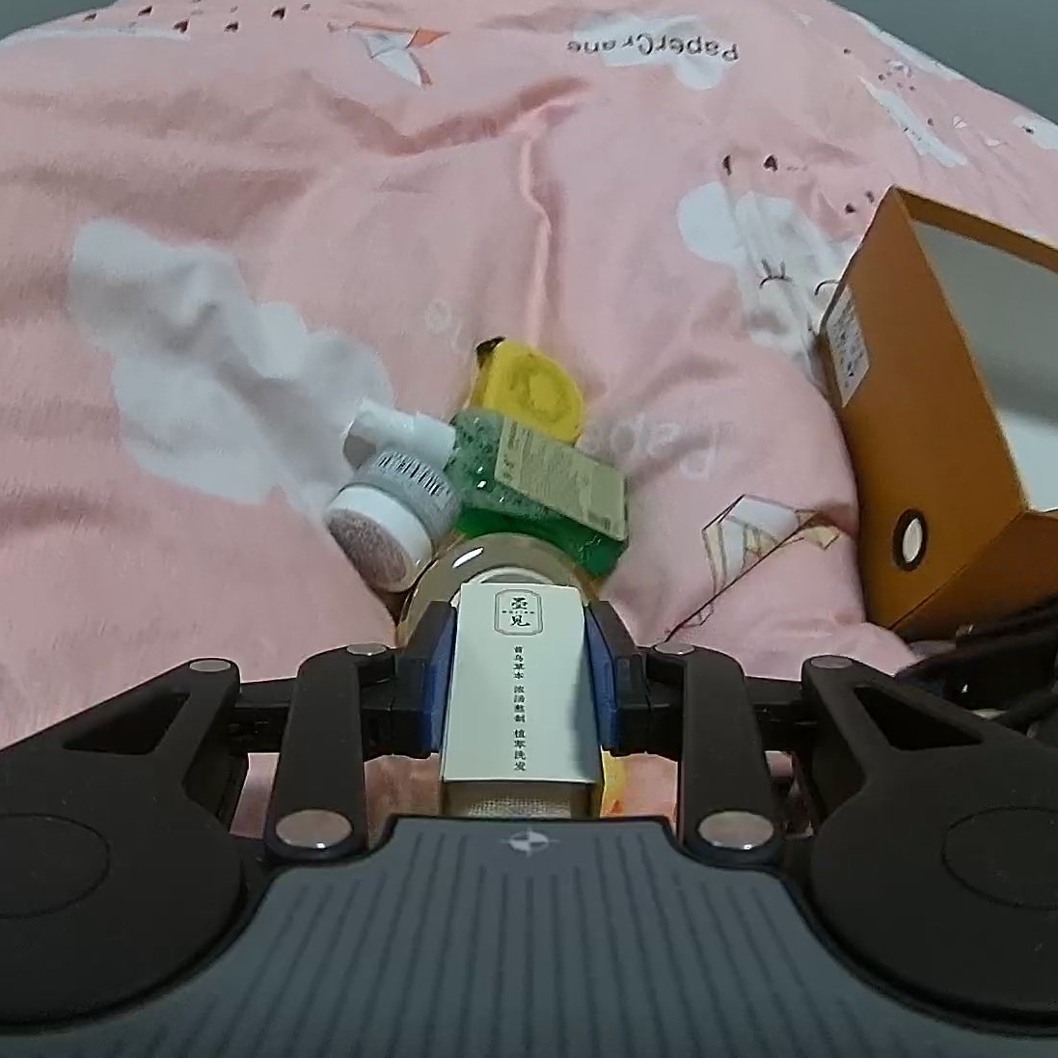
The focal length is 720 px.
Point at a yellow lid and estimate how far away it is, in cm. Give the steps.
Position in the image: (532, 389)
Endpoints: (478, 368), (584, 408)
Span in the image = √((584 − 478)² + (408 − 368)²) = 113 px
True span ≈ 5.2 cm
Distance = focal length × true span / span in the image = 720 × 5.2 / 113 = 33.1 cm
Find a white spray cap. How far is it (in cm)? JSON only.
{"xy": [393, 425], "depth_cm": 26.2}
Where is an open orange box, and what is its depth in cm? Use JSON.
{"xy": [996, 422], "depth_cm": 23.1}
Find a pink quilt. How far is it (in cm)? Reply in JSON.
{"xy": [235, 191], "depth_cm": 25.8}
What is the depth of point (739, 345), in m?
0.348
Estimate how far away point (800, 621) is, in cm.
25.9
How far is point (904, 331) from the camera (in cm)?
30.8
